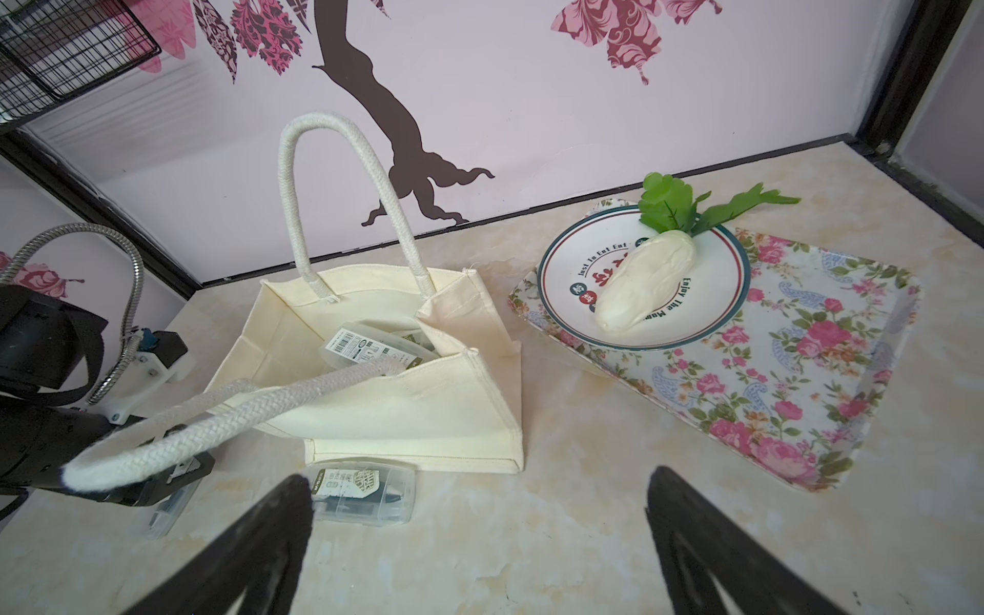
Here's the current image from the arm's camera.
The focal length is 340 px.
As the wrist camera sees it, which direction, right or left, takes the gripper away from contact with the white radish?
=> left
If you covered the half of the photo that doesn't show the white radish, which half would stay visible, left or right?
=> right
